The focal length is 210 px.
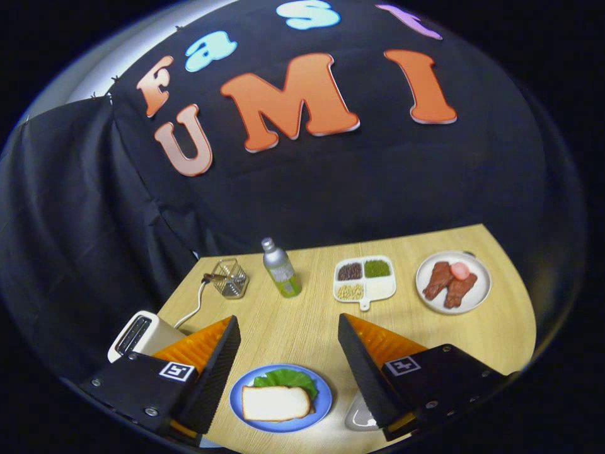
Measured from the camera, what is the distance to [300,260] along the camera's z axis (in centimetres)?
67.3

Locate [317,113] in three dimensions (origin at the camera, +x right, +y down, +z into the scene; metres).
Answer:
(0.046, -0.354, 0.485)

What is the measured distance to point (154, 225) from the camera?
0.90 m

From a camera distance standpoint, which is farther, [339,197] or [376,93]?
[339,197]

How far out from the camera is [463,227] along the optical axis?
1.841 feet

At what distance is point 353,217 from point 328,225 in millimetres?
99

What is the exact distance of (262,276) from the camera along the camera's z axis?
645mm

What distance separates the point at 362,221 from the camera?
26.57 inches

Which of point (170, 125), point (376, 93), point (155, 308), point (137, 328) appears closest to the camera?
point (137, 328)

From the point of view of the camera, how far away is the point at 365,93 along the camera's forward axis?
41.5 centimetres

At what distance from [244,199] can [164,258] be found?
2.148 ft

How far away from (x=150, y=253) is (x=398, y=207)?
1179 millimetres

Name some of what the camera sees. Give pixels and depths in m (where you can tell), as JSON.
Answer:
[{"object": "silver cap", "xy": [268, 243], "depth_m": 0.458}, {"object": "wire basket", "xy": [230, 278]}, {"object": "blue plate", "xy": [319, 410]}, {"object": "white tray", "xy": [358, 415]}, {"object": "leafy greens", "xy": [288, 379], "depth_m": 0.292}, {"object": "white toaster", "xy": [139, 337], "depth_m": 0.286}]

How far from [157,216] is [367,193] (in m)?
1.02

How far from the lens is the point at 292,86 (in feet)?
1.45

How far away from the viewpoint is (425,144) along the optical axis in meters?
0.46

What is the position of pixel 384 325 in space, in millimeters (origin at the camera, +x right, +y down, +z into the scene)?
(181, 236, 371)

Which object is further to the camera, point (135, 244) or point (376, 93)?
point (135, 244)
